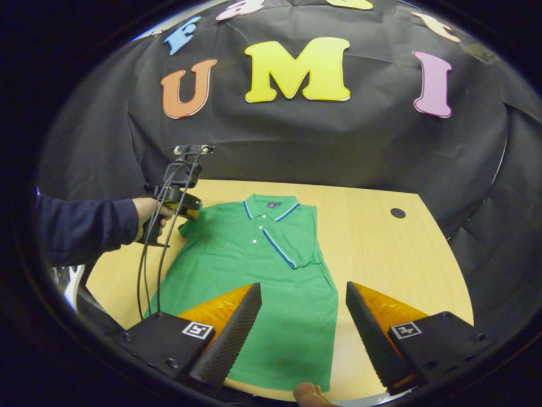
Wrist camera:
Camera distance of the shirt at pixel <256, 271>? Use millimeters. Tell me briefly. Close to 377 millimetres.
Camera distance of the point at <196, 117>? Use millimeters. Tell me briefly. Close to 624 millimetres.
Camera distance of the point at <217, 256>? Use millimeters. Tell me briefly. Close to 423 millimetres.
